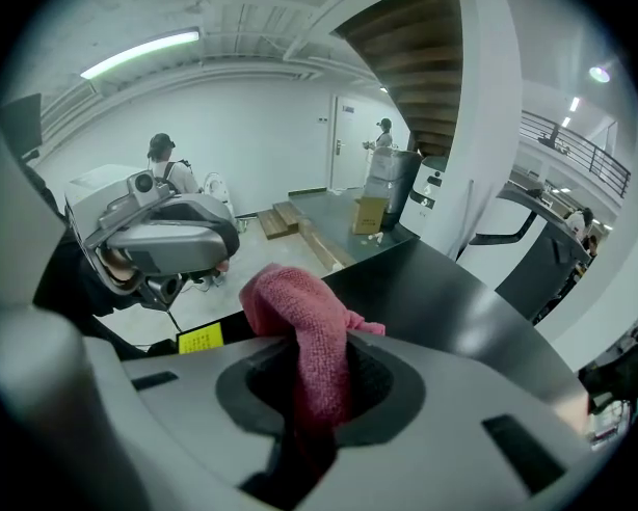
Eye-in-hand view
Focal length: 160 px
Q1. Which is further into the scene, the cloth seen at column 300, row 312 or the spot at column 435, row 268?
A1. the spot at column 435, row 268

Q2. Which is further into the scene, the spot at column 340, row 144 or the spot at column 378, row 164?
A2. the spot at column 340, row 144

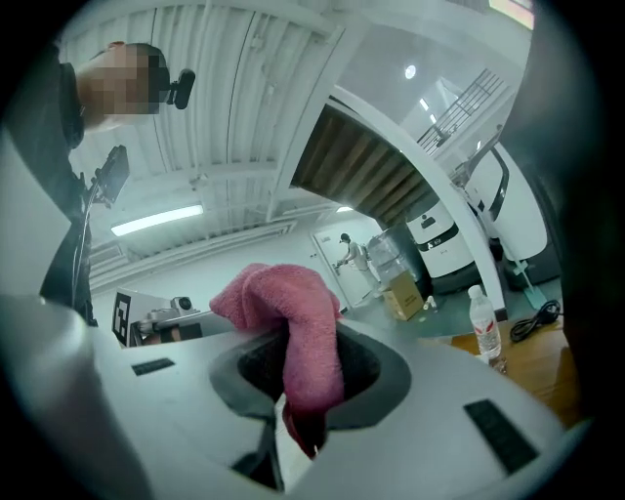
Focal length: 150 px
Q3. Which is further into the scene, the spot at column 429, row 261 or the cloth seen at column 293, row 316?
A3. the spot at column 429, row 261

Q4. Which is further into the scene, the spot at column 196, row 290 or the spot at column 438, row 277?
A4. the spot at column 196, row 290

